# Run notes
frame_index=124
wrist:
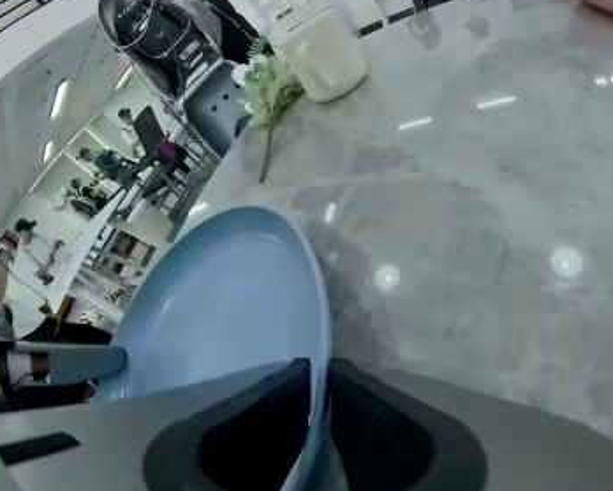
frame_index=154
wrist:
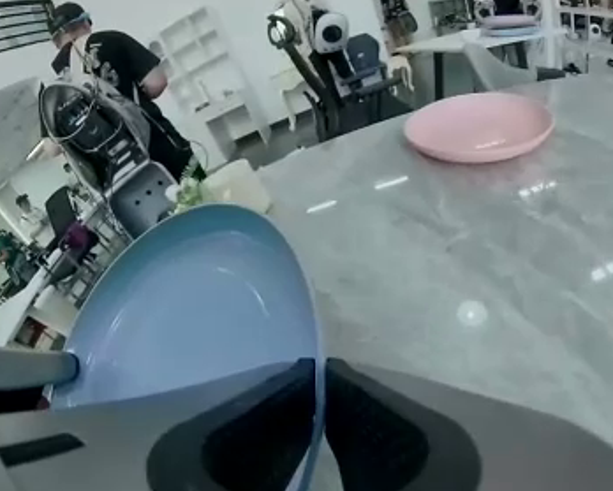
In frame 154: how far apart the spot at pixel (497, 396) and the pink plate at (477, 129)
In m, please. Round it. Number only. 0.43
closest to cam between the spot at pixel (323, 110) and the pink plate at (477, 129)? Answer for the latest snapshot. pink plate at (477, 129)
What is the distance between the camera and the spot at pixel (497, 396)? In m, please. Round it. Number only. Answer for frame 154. 0.15
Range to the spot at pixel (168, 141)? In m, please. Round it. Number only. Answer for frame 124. 2.21
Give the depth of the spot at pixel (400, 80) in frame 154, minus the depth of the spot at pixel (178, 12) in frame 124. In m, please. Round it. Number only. 0.48
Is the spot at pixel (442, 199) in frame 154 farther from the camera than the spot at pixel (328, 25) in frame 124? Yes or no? yes
